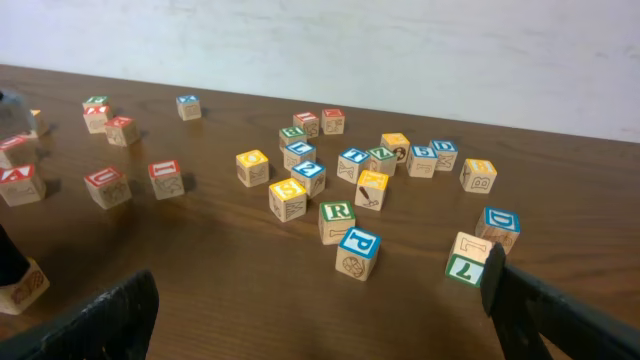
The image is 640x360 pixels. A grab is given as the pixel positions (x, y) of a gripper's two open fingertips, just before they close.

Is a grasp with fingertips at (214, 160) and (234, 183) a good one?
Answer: No

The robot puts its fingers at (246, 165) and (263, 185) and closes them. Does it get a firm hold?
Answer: Yes

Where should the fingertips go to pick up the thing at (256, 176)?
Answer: [[233, 181], [271, 169]]

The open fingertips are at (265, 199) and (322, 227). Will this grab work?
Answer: No

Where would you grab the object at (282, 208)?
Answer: [[263, 207], [311, 206]]

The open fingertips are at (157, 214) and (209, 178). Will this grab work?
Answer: No

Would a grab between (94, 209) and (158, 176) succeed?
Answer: No

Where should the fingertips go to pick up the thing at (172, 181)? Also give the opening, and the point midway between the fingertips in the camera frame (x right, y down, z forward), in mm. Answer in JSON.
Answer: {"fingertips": [[143, 190], [192, 181]], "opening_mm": 53, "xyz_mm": [-169, 8, 370]}

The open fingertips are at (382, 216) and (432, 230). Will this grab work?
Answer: No

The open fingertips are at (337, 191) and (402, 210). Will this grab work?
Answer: Yes

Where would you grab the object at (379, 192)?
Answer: [[348, 191], [392, 203]]

